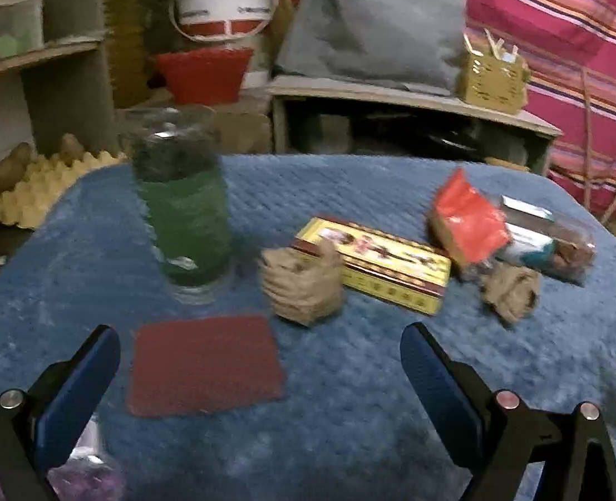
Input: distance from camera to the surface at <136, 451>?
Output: 13.9 cm
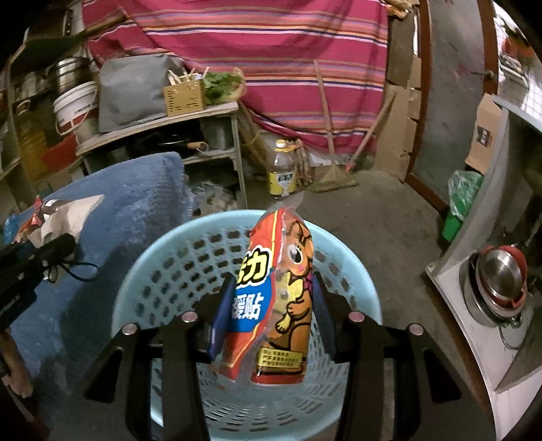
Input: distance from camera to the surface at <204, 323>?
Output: 7.2 cm
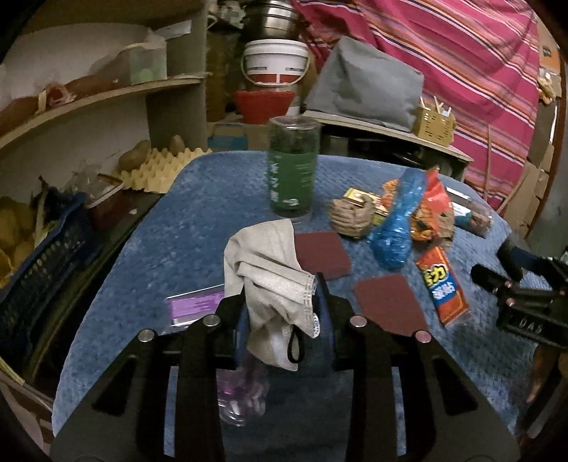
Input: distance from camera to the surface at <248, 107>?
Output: 70.0 cm
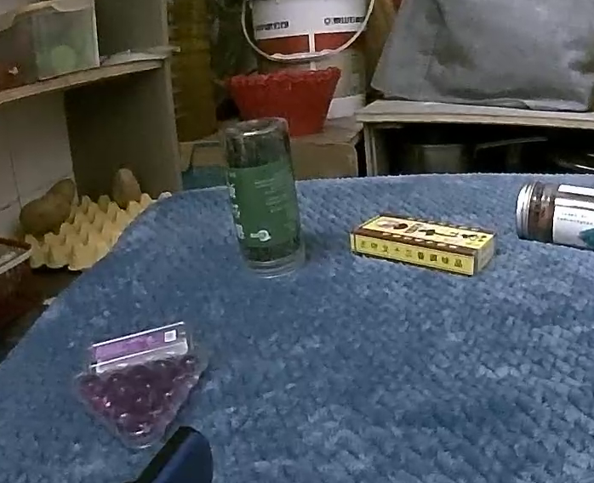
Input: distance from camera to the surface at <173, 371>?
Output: 32.0 cm
